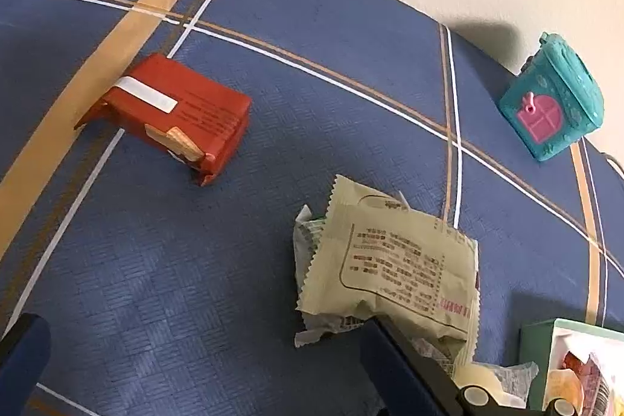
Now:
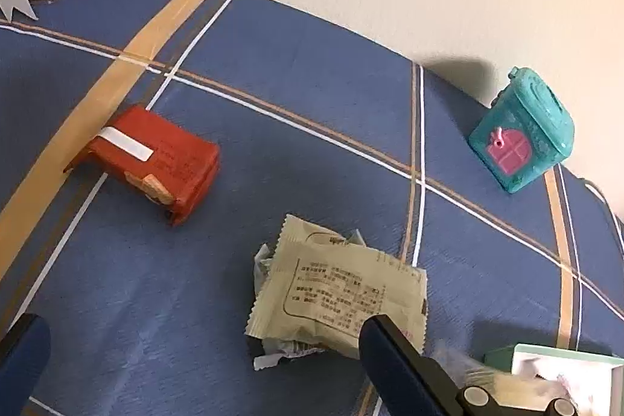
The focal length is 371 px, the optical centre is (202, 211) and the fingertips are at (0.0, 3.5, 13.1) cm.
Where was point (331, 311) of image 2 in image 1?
[392, 283]
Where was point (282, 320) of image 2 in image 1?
[338, 293]
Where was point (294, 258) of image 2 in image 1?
[347, 223]
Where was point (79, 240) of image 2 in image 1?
[91, 205]
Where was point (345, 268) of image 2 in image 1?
[404, 235]
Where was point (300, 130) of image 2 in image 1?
[331, 84]
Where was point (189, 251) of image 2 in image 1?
[219, 213]
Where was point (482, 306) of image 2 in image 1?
[518, 277]
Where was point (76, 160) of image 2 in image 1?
[89, 115]
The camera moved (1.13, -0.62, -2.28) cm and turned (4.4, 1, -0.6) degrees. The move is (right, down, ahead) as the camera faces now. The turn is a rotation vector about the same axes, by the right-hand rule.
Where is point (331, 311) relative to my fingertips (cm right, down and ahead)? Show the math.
Same point in image 1: (392, 283)
Lens distortion: too large to triangulate
Estimated depth ≈ 15.1 cm
Right of the camera ≈ 5.6 cm
Down from the camera ≈ 4.3 cm
From the fingertips = (right, down, depth) - fingertips = (5.6, 4.3, 15.1) - (0.0, 3.5, 13.1) = (5.6, 0.8, 2.0) cm
Is that point where the fingertips would close? no
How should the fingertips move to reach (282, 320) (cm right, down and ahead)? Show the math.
Same point in image 1: (338, 293)
Lens distortion: too large to triangulate
Estimated depth ≈ 15.7 cm
Right of the camera ≈ 3.5 cm
Down from the camera ≈ 4.8 cm
From the fingertips = (right, down, depth) - fingertips = (3.5, 4.8, 15.7) - (0.0, 3.5, 13.1) = (3.5, 1.3, 2.6) cm
Is that point where the fingertips would close? no
